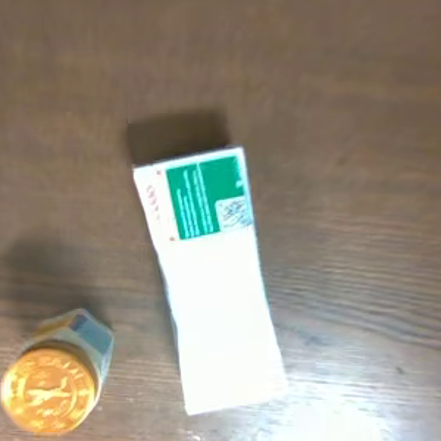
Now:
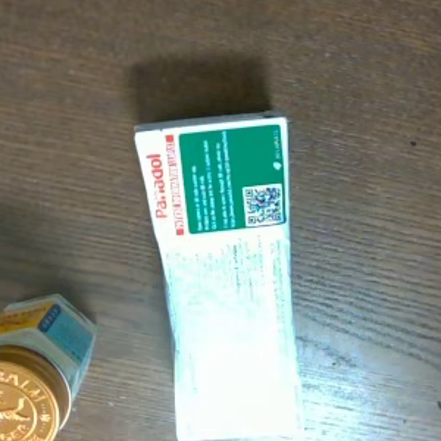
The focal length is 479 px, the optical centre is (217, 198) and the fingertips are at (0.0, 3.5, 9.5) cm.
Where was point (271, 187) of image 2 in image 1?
[236, 199]
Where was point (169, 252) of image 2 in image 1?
[165, 255]
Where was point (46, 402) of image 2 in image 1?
[83, 379]
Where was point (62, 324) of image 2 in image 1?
[87, 327]
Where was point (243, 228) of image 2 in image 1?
[219, 232]
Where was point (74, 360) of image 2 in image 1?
[100, 353]
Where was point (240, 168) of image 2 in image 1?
[212, 188]
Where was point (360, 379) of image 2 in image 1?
[331, 355]
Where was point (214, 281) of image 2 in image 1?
[202, 272]
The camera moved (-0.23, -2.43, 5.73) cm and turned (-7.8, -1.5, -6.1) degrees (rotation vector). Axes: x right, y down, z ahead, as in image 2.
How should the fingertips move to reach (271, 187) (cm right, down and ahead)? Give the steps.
In image 1: (236, 199)
Lens distortion: small
With the camera's turn undone = (236, 199) rotated by (7.8, 1.5, 6.1) degrees = (252, 136)
Disparity in y = 136 − 187 = -51 px
Pixels from centre = 136 − 198 = -62 px
Depth = (focal length × move down − pixels from centre × move ahead) / disparity = (479 × (-2.43) − (-62) × 5.73) / (-51) = (-1163.97 − (-355.26)) / (-51) = -808.71 / (-51) = 15.9 cm
Right of the camera = (x − centre x) × depth / focal length = (271 − 217) × 15.9 / 479 = 1.8 cm
Down from the camera = (y − centre y) × depth / focal length = (187 − 198) × 15.9 / 479 = -0.4 cm
Offset = (right, down, depth) − fingertips = (1.8, -0.4, 15.9) − (0.0, 3.5, 9.5) = (1.8, -3.9, 6.4) cm
Is that point where the fingertips would close? no
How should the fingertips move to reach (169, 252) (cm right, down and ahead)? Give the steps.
In image 1: (165, 255)
Lens distortion: small
With the camera's turn undone = (165, 255) rotated by (7.8, 1.5, 6.1) degrees = (176, 184)
Disparity in y = 184 − 252 = -68 px
Pixels from centre = 184 − 198 = -14 px
Depth = (focal length × move down − pixels from centre × move ahead) / disparity = (479 × (-2.43) − (-14) × 5.73) / (-68) = (-1163.97 − (-80.22)) / (-68) = -1083.75 / (-68) = 15.9 cm
Right of the camera = (x − centre x) × depth / focal length = (169 − 217) × 15.9 / 479 = -1.6 cm
Down from the camera = (y − centre y) × depth / focal length = (252 − 198) × 15.9 / 479 = 1.8 cm
Offset = (right, down, depth) − fingertips = (-1.6, 1.8, 15.9) − (0.0, 3.5, 9.5) = (-1.6, -1.7, 6.4) cm
Is that point where the fingertips would close? no
